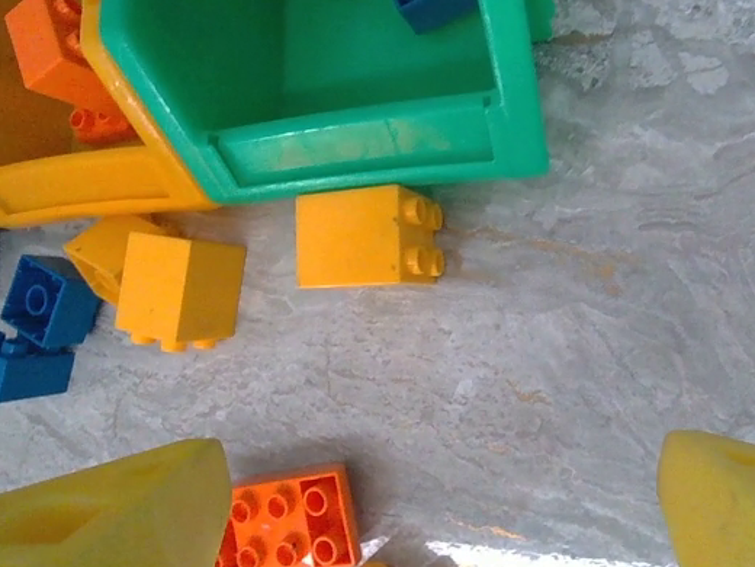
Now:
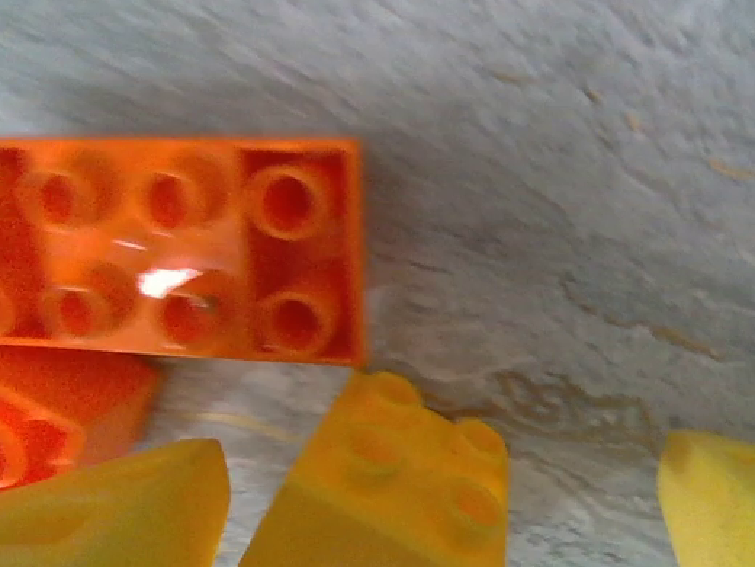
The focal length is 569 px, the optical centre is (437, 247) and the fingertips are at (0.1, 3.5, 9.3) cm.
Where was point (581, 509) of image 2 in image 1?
out of view
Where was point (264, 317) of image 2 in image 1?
[313, 550]
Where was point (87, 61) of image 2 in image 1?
[247, 446]
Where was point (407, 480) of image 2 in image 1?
out of view
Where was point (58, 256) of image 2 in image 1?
[240, 535]
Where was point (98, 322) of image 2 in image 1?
[255, 562]
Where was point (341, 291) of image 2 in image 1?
[342, 533]
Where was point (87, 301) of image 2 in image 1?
[252, 554]
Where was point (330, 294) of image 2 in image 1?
[337, 535]
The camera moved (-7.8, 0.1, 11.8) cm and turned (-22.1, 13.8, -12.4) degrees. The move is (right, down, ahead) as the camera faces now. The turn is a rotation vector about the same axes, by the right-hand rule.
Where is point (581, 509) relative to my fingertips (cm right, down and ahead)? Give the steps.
Match in image 1: out of view, so can't triangulate
Depth by eye: about 10.1 cm
Right of the camera = (x - centre x) * depth / focal length = (581 - 437) * 10.1 / 569 = 2.6 cm
Down from the camera = (y - centre y) * depth / focal length = (509 - 247) * 10.1 / 569 = 4.7 cm
From the fingertips = (right, down, depth) - fingertips = (2.6, 4.7, 10.1) - (0.1, 3.5, 9.3) = (2.5, 1.2, 0.8) cm
Between the fingers? maybe
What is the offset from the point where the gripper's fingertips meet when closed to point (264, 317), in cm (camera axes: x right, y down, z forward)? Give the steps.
Match in image 1: (313, 550)
Lens distortion: small
With the camera's turn undone = (313, 550) rotated by (22.1, -13.8, 12.4) degrees = (141, 275)
Parallax in x = 141 - 264 = -123 px
Pixels from centre = 141 - 437 = -296 px
Depth = (focal length * move right - pixels from centre * move ahead) / parallax = (569 * (-7.8) - (-296) * 11.8) / (-123) = (-4438.2 - (-3492.8)) / (-123) = -945.4 / (-123) = 7.7 cm
Right of the camera = (x - centre x) * depth / focal length = (264 - 437) * 7.7 / 569 = -2.3 cm
Down from the camera = (y - centre y) * depth / focal length = (317 - 247) * 7.7 / 569 = 0.9 cm
From the fingertips = (right, down, depth) - fingertips = (-2.3, 0.9, 7.7) - (0.1, 3.5, 9.3) = (-2.4, -2.6, -1.6) cm
Between the fingers? no
